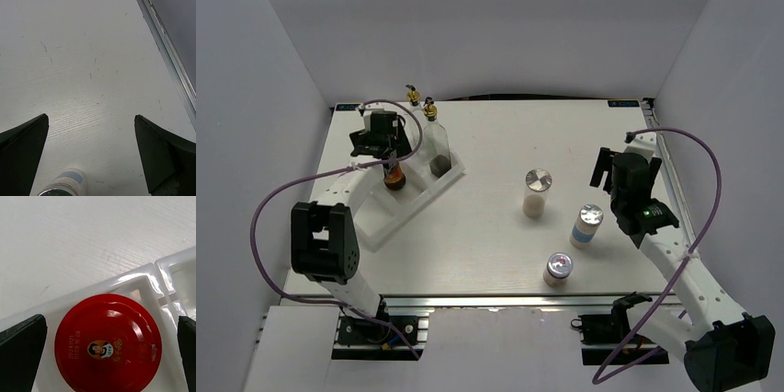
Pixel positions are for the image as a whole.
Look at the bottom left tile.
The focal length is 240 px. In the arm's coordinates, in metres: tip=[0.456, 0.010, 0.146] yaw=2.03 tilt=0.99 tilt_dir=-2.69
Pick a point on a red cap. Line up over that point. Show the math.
Red cap: pixel (108, 346)
Spot straight below the gripper: (110, 320)
Offset right in the image ~ -0.001 m
Offset up in the image ~ -0.015 m
Image right, in the arm's axes = (cos(yaw), sin(yaw)) = (cos(2.03), sin(2.03)) = (-0.443, 0.896)
Image up, in the arm's axes = (-sin(yaw), cos(yaw)) = (-0.896, -0.443)
Move = offset right * image right + offset up * image up = -0.001 * (-0.443, 0.896) + (-0.015) * (-0.896, -0.443) = (0.014, 0.006) m
New position = tip + move = (0.456, 0.010) + (0.014, 0.006) = (0.470, 0.016) m
Length of the move = sqrt(0.014**2 + 0.006**2) = 0.015 m
Already lined up (within 0.02 m)? 0.015 < 0.02, so yes
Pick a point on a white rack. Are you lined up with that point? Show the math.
White rack: pixel (169, 283)
Spot straight below the gripper: (110, 320)
Offset right in the image ~ 0.048 m
Offset up in the image ~ 0.032 m
Image right, in the arm's axes = (cos(yaw), sin(yaw)) = (cos(2.03), sin(2.03)) = (-0.443, 0.896)
Image up, in the arm's axes = (-sin(yaw), cos(yaw)) = (-0.896, -0.443)
Move = offset right * image right + offset up * image up = 0.048 * (-0.443, 0.896) + 0.032 * (-0.896, -0.443) = (-0.050, 0.029) m
New position = tip + move = (0.456, 0.010) + (-0.050, 0.029) = (0.406, 0.039) m
Length of the move = sqrt((-0.050)**2 + 0.029**2) = 0.058 m
Lined up (within 0.02 m)? 0.058 >= 0.02, so no
